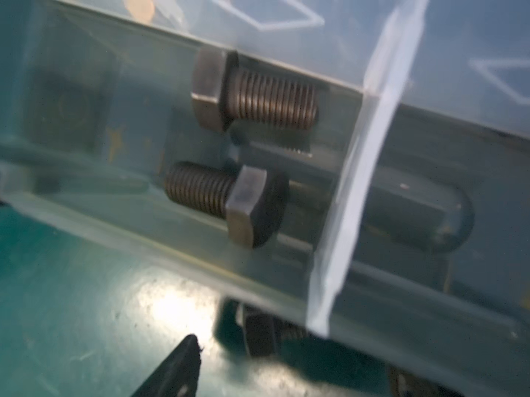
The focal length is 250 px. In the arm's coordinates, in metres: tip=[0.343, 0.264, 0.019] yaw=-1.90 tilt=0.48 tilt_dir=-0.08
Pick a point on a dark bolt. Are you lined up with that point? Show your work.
Dark bolt: pixel (262, 335)
Going straight down, the gripper lands at: (296, 350)
Offset right in the picture ~ -0.008 m
Offset up in the picture ~ 0.015 m
Picture right, in the arm's axes = (cos(yaw), sin(yaw)) = (cos(-1.90), sin(-1.90)) = (-0.323, -0.946)
Picture up, in the arm's axes = (-sin(yaw), cos(yaw)) = (0.946, -0.323)
Move = offset right * picture right + offset up * picture up = -0.008 * (-0.323, -0.946) + 0.015 * (0.946, -0.323) = (0.017, 0.003) m
Target = tip + move = (0.343, 0.264) + (0.017, 0.003) = (0.360, 0.267) m
Length of the move = sqrt(0.017**2 + 0.003**2) = 0.017 m
Lined up (within 0.02 m)? 0.017 < 0.02, so yes
